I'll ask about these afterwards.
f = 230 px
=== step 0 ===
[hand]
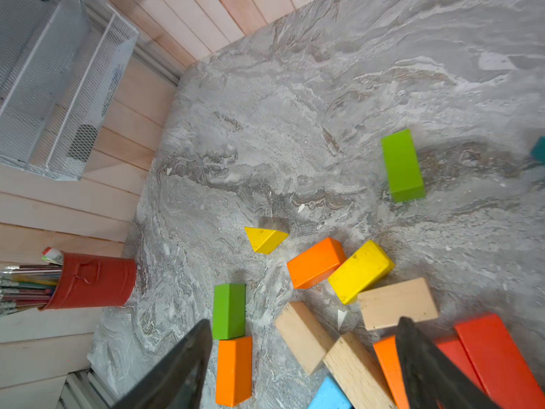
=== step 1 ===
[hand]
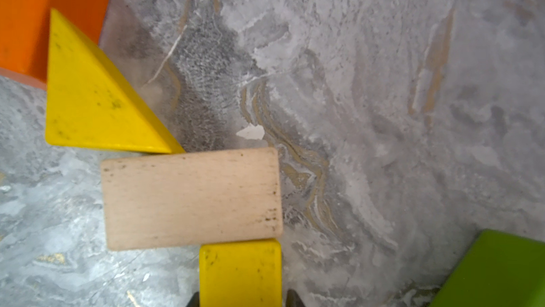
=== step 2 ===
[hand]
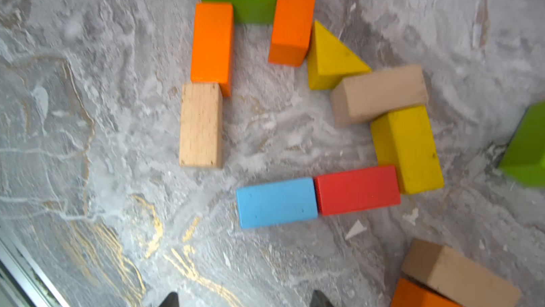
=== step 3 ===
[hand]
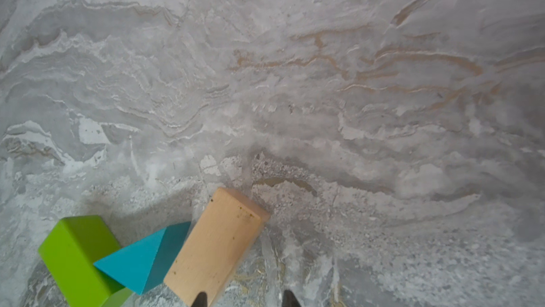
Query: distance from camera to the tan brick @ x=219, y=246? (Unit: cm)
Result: 12 centimetres or so.
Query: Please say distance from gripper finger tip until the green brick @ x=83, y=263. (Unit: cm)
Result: About 11 centimetres straight-line.
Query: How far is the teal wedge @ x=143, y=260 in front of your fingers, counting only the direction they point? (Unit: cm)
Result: Something like 4 centimetres.
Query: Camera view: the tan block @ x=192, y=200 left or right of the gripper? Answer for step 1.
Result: Easy: left.
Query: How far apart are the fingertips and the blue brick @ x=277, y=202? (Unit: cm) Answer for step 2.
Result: I estimate 8 centimetres.
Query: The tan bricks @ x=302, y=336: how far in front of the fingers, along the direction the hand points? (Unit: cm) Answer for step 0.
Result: 9 centimetres in the pointing direction.
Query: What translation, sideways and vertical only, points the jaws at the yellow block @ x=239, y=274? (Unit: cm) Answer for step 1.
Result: Move 0 centimetres to the left and 3 centimetres up to align with the yellow block @ x=239, y=274.
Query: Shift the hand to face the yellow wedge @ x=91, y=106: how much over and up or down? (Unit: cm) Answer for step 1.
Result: 5 centimetres to the left and 7 centimetres up should do it.
